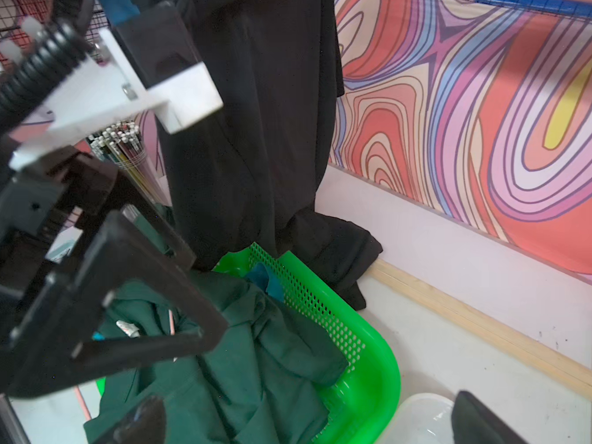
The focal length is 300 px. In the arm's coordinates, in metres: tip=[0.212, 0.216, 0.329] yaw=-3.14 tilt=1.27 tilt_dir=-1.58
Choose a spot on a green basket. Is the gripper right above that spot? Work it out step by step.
Green basket: pixel (361, 400)
Spot straight below the gripper: below the image
Error right in the image: about 0.075 m
Error up in the image: about 0.107 m
Image right, in the arm's axes = (cos(yaw), sin(yaw)) = (cos(-3.14), sin(-3.14)) = (-1.000, -0.002)
Image up, in the arm's axes = (-sin(yaw), cos(yaw)) = (0.002, -1.000)
Move = error right * image right + error up * image up = 0.075 * (-1.000, -0.002) + 0.107 * (0.002, -1.000) = (-0.075, -0.107) m
Target = tip + move = (0.212, 0.216) + (-0.075, -0.107) = (0.137, 0.109) m
Distance to move = sqrt((-0.075)^2 + (-0.107)^2) = 0.131 m
Lined up (within 0.02 m)? 0.131 >= 0.02, so no
